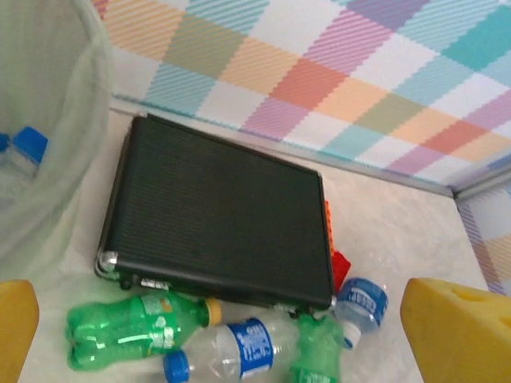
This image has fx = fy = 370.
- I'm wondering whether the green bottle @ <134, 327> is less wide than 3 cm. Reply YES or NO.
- NO
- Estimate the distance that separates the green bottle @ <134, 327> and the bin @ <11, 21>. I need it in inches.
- approx 11.1 in
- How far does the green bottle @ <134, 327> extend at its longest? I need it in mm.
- around 156 mm
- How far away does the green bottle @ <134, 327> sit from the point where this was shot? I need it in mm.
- Looks like 347 mm.
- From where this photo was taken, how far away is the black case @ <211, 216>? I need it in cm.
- Somewhere near 43.9 cm.
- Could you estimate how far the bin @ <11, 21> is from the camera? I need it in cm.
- That's 24.9 cm.
